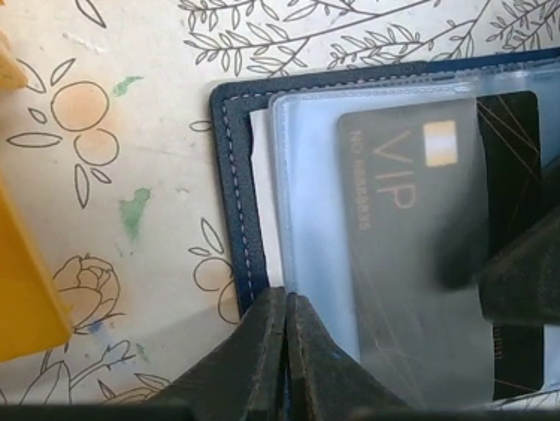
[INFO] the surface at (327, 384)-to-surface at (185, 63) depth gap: 5.7cm.
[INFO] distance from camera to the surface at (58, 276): 13.8cm.
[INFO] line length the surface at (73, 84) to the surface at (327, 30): 6.4cm.
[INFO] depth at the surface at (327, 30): 15.2cm.
